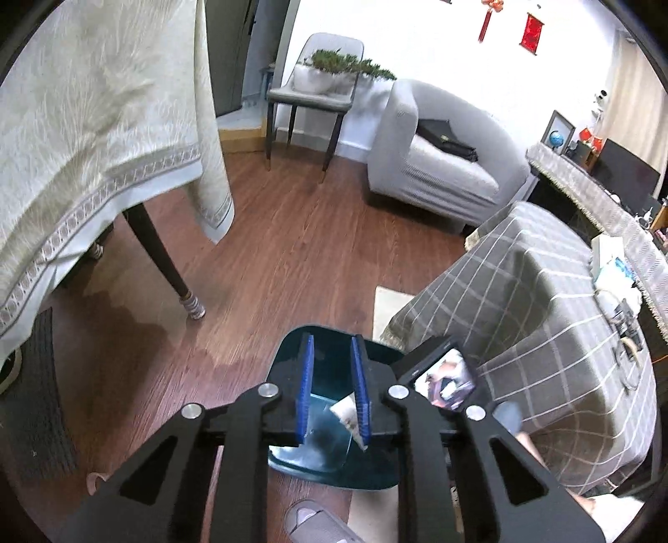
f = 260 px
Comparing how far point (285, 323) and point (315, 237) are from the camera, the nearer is point (285, 323).
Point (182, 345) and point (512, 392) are sixty-nine centimetres apart.
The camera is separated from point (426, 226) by one hundred twenty-one centimetres.
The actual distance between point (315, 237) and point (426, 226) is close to sixty centimetres.
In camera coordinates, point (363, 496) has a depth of forty-two centimetres.
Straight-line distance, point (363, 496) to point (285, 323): fifty centimetres.
